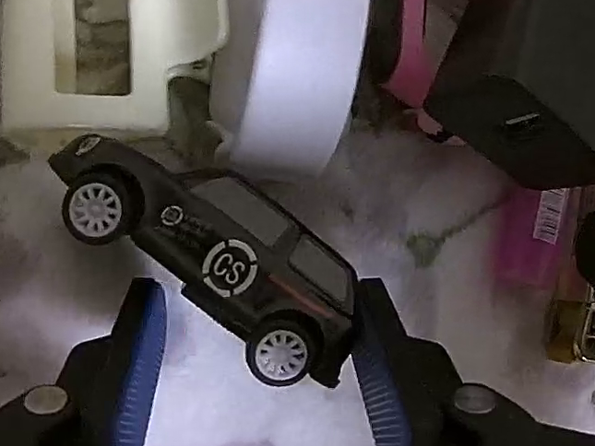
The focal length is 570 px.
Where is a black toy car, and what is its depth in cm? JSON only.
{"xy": [243, 258], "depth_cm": 10.2}
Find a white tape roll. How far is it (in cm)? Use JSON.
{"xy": [285, 76], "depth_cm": 9.9}
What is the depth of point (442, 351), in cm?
9.0
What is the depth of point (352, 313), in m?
0.10
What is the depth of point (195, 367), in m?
0.13
